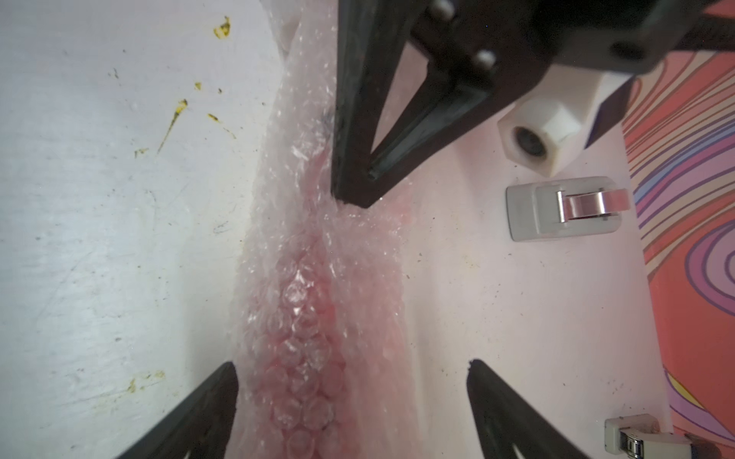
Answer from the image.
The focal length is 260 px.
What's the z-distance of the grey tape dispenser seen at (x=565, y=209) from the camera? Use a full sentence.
The grey tape dispenser seen at (x=565, y=209) has a depth from the camera of 235 mm.

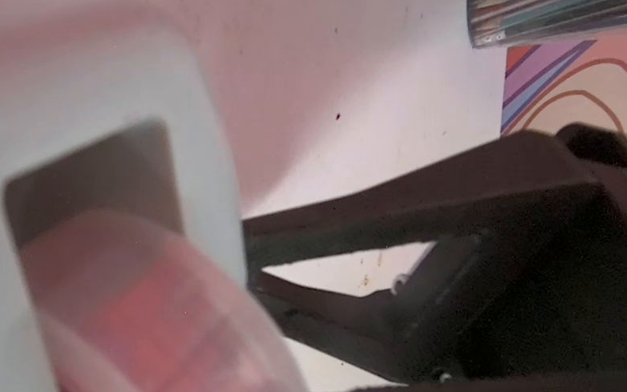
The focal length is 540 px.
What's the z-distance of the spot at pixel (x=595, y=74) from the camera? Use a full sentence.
The spot at pixel (x=595, y=74) has a depth from the camera of 582 mm.

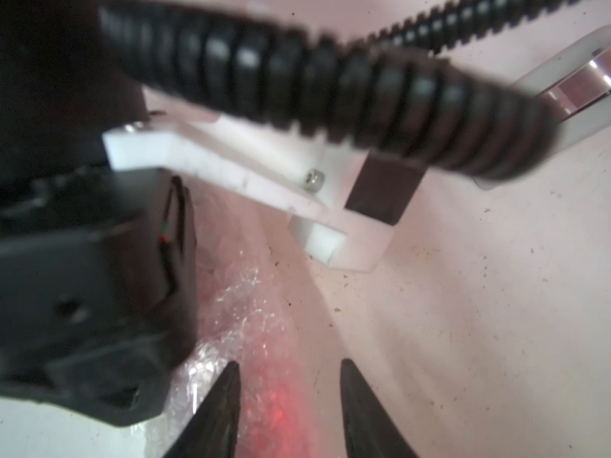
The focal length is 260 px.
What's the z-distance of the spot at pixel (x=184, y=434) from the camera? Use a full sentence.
The spot at pixel (x=184, y=434) has a depth from the camera of 61 mm.

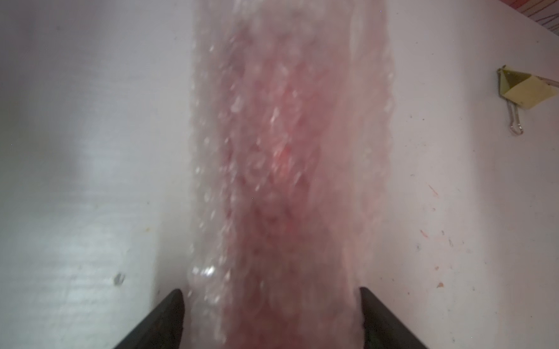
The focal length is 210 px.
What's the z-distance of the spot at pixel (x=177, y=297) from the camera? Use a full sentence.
The spot at pixel (x=177, y=297) has a depth from the camera of 82 mm.

